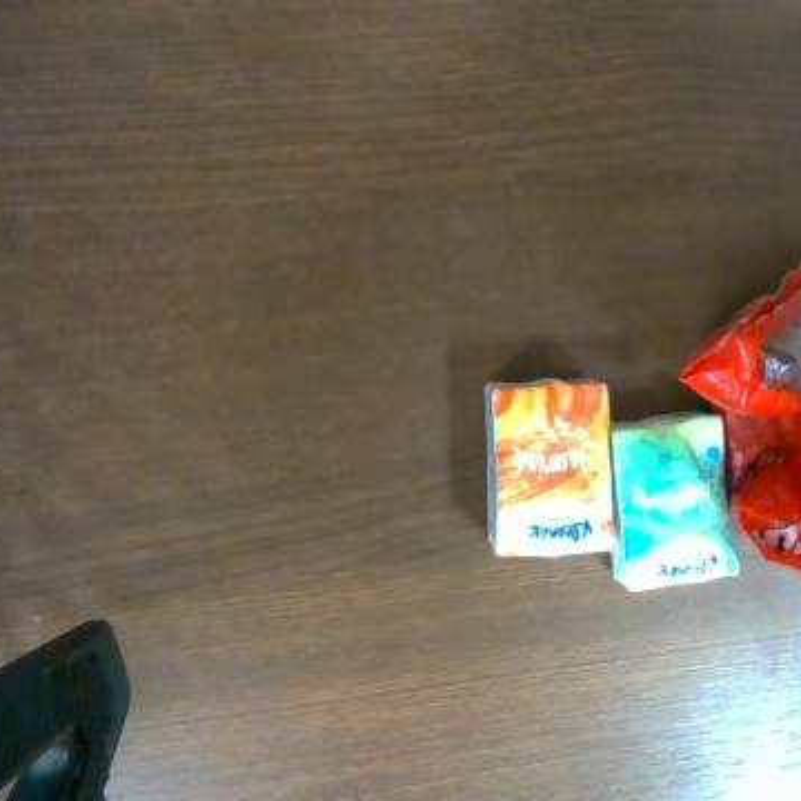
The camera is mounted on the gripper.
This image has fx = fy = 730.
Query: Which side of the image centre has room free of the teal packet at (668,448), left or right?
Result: left
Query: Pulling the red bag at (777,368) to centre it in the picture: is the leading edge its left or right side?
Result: left
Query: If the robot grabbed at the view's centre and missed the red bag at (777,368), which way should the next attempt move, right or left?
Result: right
